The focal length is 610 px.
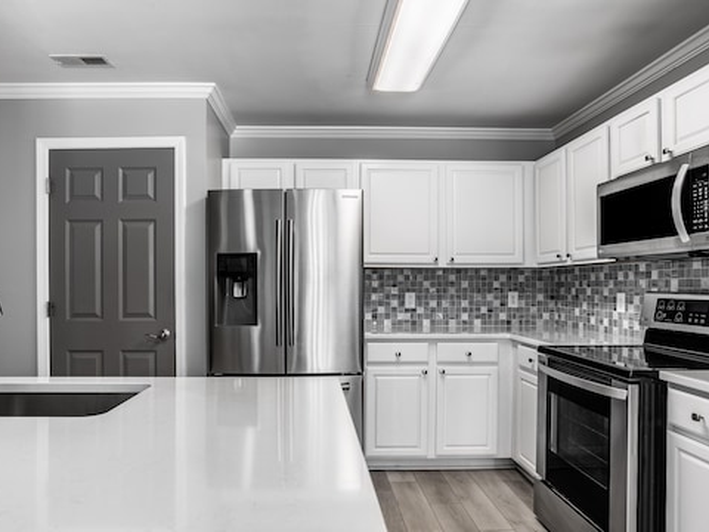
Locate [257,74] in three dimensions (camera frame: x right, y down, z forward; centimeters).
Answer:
(-53, -105, 332)

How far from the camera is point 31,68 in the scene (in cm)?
320

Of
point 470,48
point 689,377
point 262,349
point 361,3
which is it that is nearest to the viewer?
point 689,377

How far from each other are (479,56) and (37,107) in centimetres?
253

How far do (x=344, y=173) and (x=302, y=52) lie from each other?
3.85 ft

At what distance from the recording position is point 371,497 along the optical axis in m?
0.94

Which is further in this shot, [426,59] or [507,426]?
[507,426]

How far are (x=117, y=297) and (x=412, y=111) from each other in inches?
87.2

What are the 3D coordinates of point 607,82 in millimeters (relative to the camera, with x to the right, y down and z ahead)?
(1445, -1051, 3519)

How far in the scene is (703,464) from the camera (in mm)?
2014

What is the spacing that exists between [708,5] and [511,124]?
6.33 feet

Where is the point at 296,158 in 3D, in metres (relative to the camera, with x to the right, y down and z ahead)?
(-0.42, -0.78, 4.38)

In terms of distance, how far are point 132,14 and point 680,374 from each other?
8.45 feet

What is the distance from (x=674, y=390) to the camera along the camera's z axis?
2.18 m

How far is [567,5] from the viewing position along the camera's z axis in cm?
251

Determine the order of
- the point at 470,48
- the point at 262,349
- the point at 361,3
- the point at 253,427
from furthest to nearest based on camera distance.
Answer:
the point at 262,349 > the point at 470,48 > the point at 361,3 > the point at 253,427

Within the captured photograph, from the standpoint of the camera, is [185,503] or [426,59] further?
[426,59]

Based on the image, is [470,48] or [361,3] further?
[470,48]

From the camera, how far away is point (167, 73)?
3304 mm

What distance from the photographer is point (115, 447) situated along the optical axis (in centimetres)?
119

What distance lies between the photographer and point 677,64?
10.1 ft

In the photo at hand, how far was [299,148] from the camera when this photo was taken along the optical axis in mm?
4472

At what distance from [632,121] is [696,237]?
0.80 m
